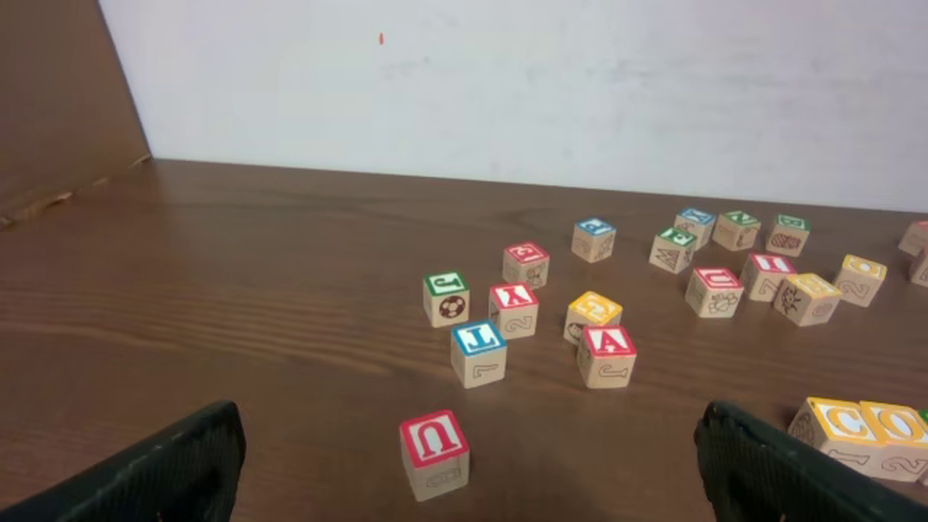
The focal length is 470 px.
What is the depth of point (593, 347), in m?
0.31
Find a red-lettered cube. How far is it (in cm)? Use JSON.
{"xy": [432, 442], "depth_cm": 24.5}
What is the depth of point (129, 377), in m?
0.32
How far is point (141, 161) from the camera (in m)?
0.65
